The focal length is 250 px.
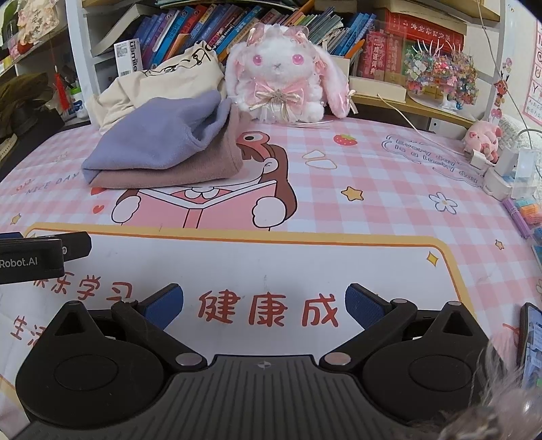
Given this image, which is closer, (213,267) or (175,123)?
(213,267)

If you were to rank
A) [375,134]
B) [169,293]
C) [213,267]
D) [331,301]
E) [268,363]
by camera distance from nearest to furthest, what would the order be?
[268,363] → [169,293] → [331,301] → [213,267] → [375,134]

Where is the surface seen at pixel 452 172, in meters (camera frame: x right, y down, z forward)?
(0.295, -0.085, 0.306)

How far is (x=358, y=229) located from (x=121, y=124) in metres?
0.338

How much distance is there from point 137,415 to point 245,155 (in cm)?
31.7

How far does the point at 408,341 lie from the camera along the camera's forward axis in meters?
0.058

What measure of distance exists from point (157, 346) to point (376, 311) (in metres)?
0.085

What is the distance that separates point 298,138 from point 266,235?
7.84 inches

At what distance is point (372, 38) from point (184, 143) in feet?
1.457

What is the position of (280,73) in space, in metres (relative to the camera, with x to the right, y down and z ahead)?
(0.028, -0.232, 0.334)

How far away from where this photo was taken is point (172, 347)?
0.201 feet

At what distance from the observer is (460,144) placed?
38.4 cm

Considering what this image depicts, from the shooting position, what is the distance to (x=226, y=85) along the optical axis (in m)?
0.391

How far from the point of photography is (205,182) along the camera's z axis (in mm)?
281

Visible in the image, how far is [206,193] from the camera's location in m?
0.268

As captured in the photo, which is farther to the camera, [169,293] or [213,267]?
[213,267]

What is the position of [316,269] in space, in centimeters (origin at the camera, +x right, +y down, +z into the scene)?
(4.3, 3.3, 19.7)

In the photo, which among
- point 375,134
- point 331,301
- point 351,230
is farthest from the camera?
point 375,134

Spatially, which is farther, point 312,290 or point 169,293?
point 312,290

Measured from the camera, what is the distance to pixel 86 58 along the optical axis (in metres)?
0.375

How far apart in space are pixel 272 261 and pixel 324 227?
0.061m

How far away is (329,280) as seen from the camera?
0.189 m

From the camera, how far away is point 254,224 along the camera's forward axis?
233 mm
